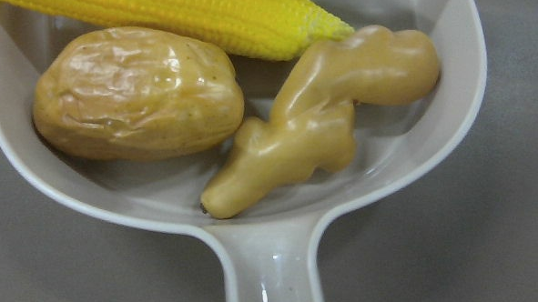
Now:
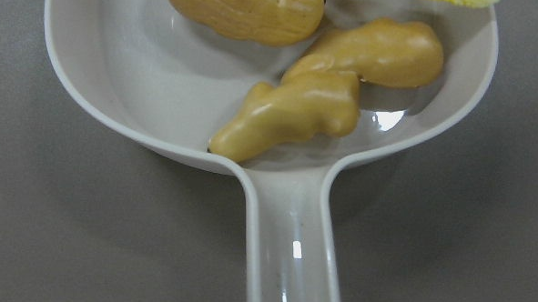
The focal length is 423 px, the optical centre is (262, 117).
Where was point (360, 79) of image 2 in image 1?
moved
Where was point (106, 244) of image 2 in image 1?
out of view
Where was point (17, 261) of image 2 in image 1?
out of view
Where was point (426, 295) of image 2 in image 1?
out of view
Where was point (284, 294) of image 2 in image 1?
out of view
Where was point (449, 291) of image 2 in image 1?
out of view
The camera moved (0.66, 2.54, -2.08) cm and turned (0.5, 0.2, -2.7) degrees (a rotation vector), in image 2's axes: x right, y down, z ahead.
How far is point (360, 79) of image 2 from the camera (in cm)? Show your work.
Same point in image 1: it moved, so can't triangulate
Depth by eye ≈ 22.1 cm
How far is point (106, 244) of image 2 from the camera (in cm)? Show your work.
Same point in image 1: out of view, so can't triangulate
Depth by eye ≈ 21.0 cm
